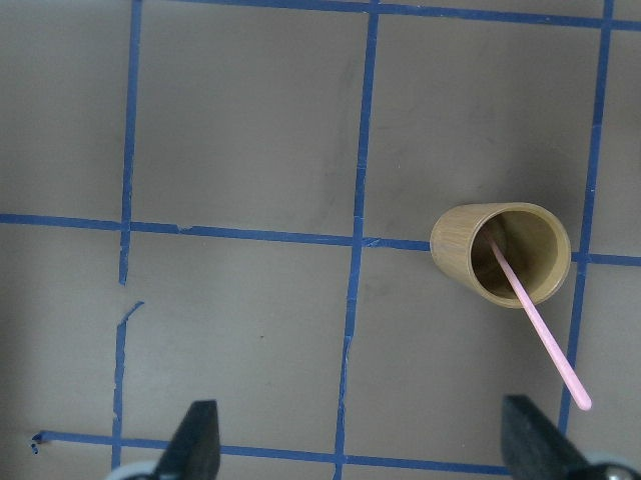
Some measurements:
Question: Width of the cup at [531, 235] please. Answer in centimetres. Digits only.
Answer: 8

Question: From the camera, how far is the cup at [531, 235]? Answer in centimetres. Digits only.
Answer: 41

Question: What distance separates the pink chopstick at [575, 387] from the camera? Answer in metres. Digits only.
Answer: 0.29

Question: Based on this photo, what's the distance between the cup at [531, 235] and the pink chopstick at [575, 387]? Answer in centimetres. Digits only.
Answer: 16

